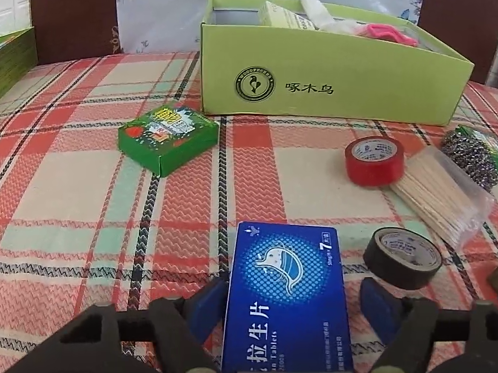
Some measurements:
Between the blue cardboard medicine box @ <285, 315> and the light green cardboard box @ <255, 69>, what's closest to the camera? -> The blue cardboard medicine box.
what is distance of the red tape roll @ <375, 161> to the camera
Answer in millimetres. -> 221 mm.
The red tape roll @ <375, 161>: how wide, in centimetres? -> 4.4 cm.
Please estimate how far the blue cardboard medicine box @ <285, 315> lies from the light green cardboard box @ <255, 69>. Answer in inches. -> 8.0 in.
